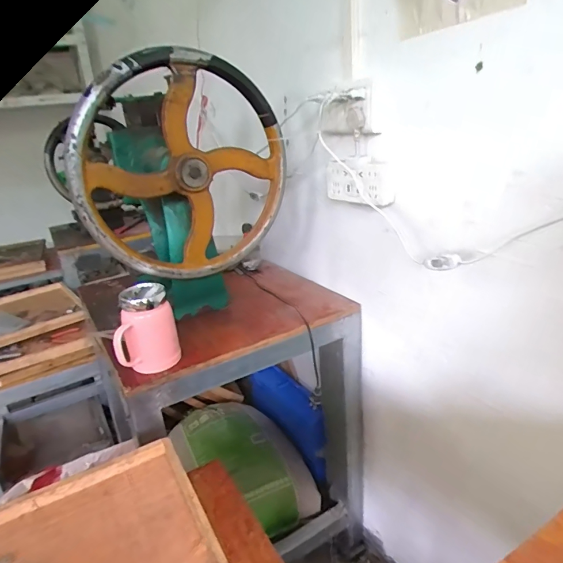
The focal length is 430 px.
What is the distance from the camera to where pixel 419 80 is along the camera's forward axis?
2.192ft

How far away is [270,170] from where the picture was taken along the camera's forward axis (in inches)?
33.16

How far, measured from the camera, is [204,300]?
0.915m

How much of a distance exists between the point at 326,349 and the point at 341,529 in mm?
507

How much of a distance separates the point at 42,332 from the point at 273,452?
0.777 m

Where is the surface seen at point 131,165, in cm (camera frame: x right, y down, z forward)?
(-31.9, -24.7, 90.7)

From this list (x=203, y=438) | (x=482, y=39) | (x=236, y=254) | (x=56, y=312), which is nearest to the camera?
(x=482, y=39)

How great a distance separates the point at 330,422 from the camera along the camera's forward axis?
1112mm

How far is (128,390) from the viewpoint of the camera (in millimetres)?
703

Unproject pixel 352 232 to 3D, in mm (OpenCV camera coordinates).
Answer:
(150, -103, 898)

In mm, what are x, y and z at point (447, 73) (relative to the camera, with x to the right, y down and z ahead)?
(243, -304, 622)

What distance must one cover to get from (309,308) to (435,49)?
51.7cm

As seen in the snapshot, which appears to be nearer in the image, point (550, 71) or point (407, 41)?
point (550, 71)

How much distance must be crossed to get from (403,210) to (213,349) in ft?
1.398

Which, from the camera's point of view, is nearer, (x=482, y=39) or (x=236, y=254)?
(x=482, y=39)

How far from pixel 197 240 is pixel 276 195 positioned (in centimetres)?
18.4

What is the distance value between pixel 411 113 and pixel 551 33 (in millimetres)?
226

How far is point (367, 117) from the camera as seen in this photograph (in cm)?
75.0

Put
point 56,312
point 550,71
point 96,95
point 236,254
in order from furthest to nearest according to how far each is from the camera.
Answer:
point 56,312, point 236,254, point 96,95, point 550,71

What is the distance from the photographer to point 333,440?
1125 mm

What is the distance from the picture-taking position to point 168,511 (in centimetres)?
55.4

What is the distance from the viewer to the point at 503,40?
0.543 m

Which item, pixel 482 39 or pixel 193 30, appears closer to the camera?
pixel 482 39
